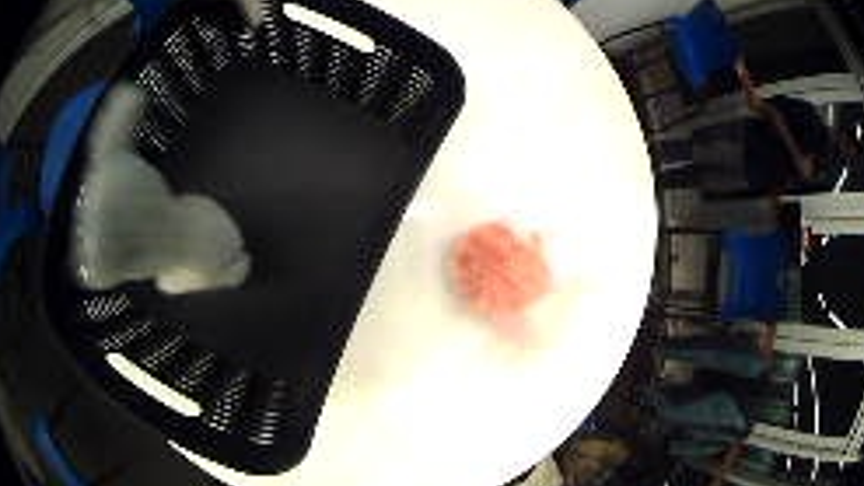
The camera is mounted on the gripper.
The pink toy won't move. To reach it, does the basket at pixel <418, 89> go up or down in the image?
down
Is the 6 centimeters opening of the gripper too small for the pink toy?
Yes
